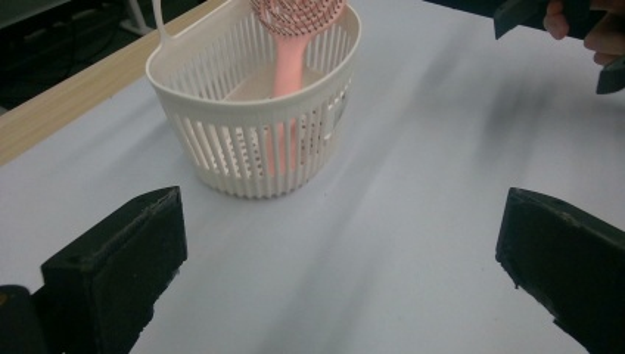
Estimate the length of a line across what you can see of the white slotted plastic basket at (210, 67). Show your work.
Real size ≈ 12.5 cm
Edge pixels: (156, 93), (345, 104)
Size in the image = √((345 − 156)² + (104 − 93)²) = 189 px
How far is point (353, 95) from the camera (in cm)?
34.3
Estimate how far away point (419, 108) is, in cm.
33.2
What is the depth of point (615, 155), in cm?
29.7
